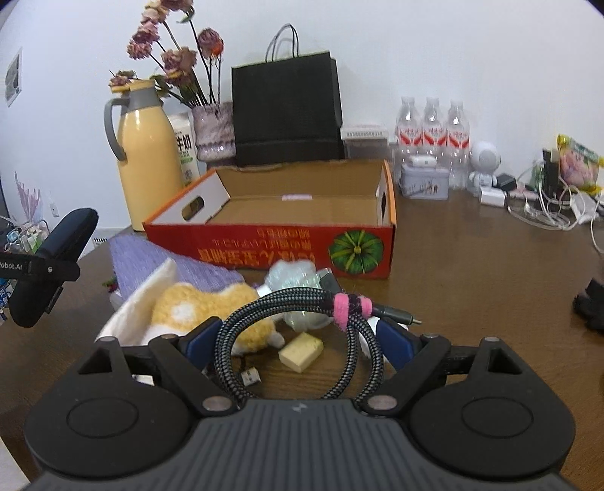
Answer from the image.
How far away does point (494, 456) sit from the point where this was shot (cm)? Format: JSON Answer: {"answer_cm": 3.2}
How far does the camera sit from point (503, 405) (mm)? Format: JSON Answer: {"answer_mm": 45}
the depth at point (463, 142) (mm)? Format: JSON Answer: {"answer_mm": 547}
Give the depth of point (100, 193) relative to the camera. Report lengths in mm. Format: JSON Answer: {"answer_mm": 983}
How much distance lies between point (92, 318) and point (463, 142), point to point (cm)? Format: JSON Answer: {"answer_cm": 77.5}
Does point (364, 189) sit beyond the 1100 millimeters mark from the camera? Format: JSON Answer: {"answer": false}
